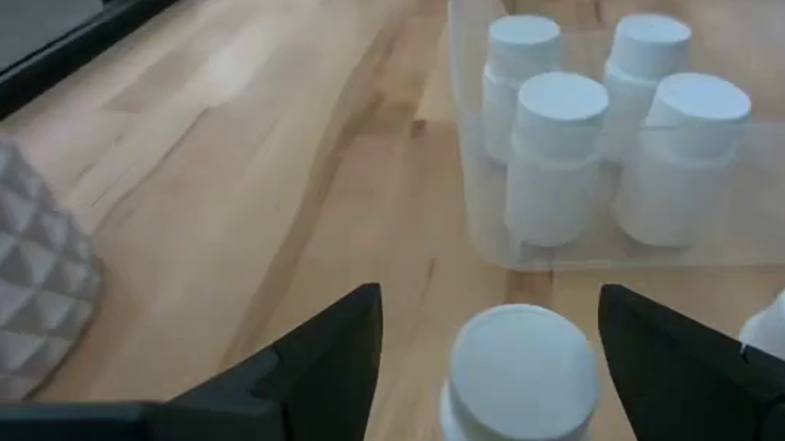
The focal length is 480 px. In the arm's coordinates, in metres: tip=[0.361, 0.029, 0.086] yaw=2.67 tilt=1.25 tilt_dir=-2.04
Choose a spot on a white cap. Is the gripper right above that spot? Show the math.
White cap: at (525, 362)
Spot straight below the gripper: (487, 357)
Gap right in the image ≈ 0.009 m
Gap up in the image ≈ -0.001 m
Image right, in the arm's axes = (cos(yaw), sin(yaw)) = (cos(2.67), sin(2.67)) = (-0.891, 0.454)
Image up, in the arm's axes = (-sin(yaw), cos(yaw)) = (-0.454, -0.891)
Move = gap right × image right + gap up × image up = 0.009 × (-0.891, 0.454) + (-0.001) × (-0.454, -0.891) = (-0.008, 0.005) m
Target = tip + move = (0.361, 0.029) + (-0.008, 0.005) = (0.353, 0.034) m
Distance to move = √((-0.008)² + 0.005²) = 0.009 m
Lined up (within 0.02 m)? 0.009 < 0.02, so yes
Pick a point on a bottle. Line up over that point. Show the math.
Bottle: at (682, 158)
Spot straight below the gripper: (487, 357)
Gap right in the image ≈ 0.084 m
Gap up in the image ≈ 0.092 m
Image right, in the arm's axes = (cos(yaw), sin(yaw)) = (cos(2.67), sin(2.67)) = (-0.891, 0.454)
Image up, in the arm's axes = (-sin(yaw), cos(yaw)) = (-0.454, -0.891)
Move = gap right × image right + gap up × image up = 0.084 × (-0.891, 0.454) + 0.092 × (-0.454, -0.891) = (-0.117, -0.044) m
Target = tip + move = (0.361, 0.029) + (-0.117, -0.044) = (0.244, -0.015) m
Distance to move = √((-0.117)² + (-0.044)²) = 0.125 m
Lined up to begin with (within 0.02 m)? 0.125 ≥ 0.02, so no
